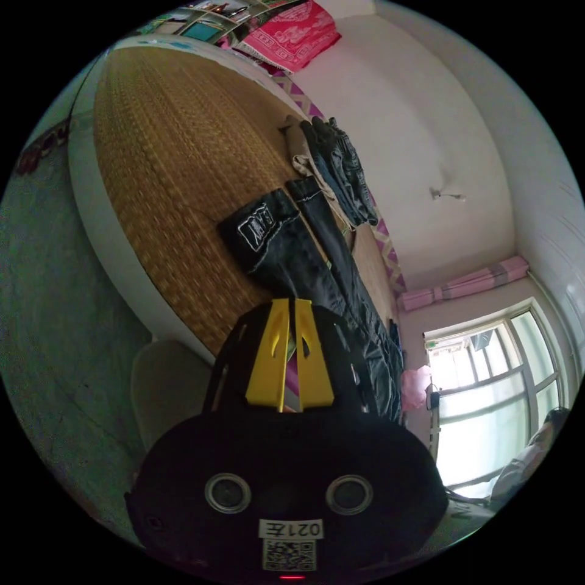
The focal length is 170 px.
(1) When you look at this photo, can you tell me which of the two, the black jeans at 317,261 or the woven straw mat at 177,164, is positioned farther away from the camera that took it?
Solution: the black jeans
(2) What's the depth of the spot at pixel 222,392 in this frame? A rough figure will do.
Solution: ~62 mm
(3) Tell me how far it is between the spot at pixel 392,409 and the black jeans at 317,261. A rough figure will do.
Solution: ~771 mm
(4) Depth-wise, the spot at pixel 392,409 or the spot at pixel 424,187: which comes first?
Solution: the spot at pixel 392,409
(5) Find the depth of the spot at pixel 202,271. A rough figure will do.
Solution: ~137 mm
